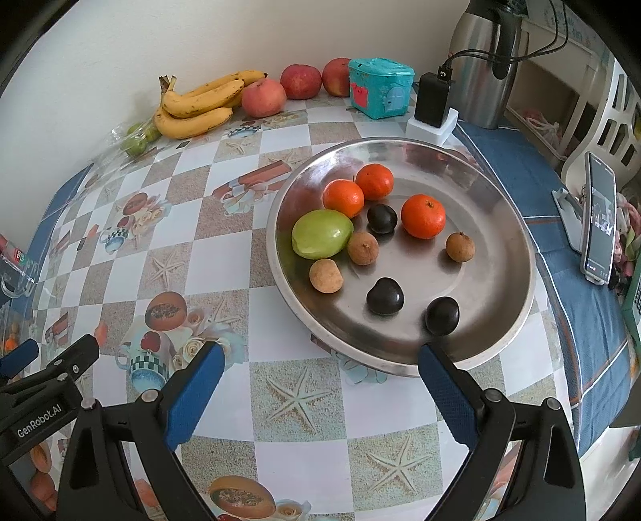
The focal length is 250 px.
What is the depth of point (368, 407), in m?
0.15
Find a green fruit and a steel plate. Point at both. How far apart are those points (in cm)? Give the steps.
Green fruit: at (321, 233), depth ≈ 17.9 cm
Steel plate: at (501, 225), depth ≈ 18.8 cm
Offset in the image plane ≈ 17.7 cm
Depth offset = 18.8 − 17.9 = 0.9 cm
Straight-line distance = √(offset in the image plane² + depth offset²) = √(17.7² + 0.9²) = 17.7 cm
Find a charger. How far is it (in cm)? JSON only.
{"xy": [433, 100], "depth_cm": 21.4}
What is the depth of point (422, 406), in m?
0.15
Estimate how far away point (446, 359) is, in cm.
8.9
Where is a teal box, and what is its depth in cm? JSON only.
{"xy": [379, 86], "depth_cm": 25.2}
